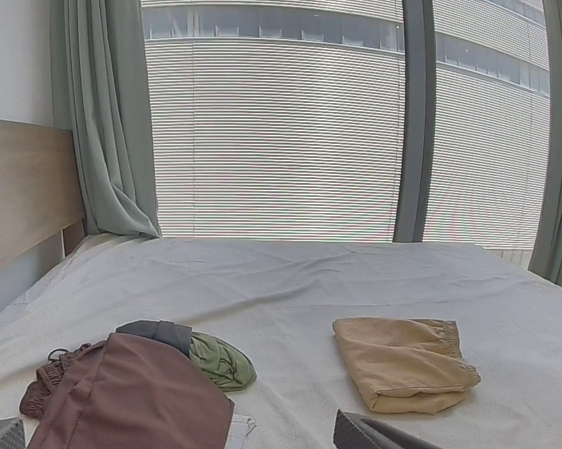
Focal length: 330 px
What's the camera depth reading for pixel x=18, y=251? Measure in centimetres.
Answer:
72 cm
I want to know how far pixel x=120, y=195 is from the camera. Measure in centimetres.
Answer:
124 cm
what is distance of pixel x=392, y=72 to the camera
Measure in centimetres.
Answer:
168 cm
